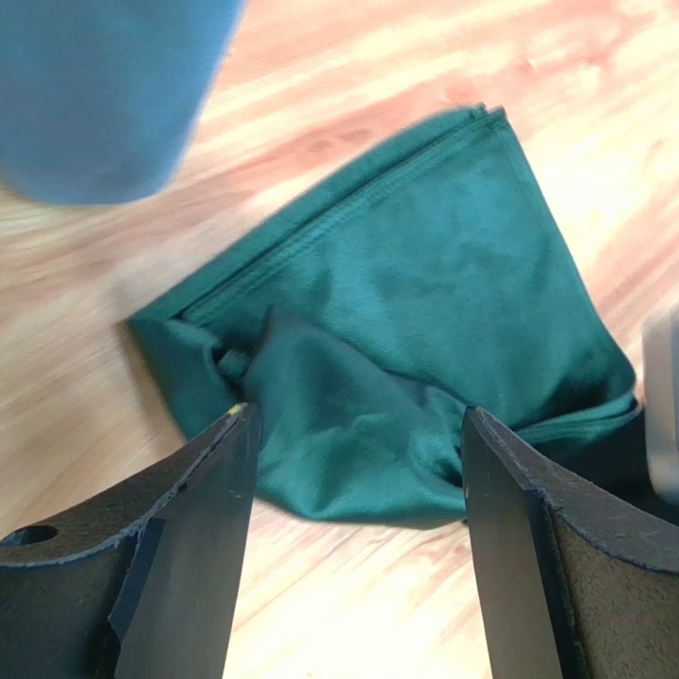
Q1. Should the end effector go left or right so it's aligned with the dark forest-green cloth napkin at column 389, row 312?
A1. right

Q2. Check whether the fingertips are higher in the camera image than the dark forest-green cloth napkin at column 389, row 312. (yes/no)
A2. No.

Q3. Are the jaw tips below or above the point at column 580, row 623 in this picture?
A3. Above.

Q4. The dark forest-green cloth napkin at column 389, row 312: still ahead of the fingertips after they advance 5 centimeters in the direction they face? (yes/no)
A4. Yes.

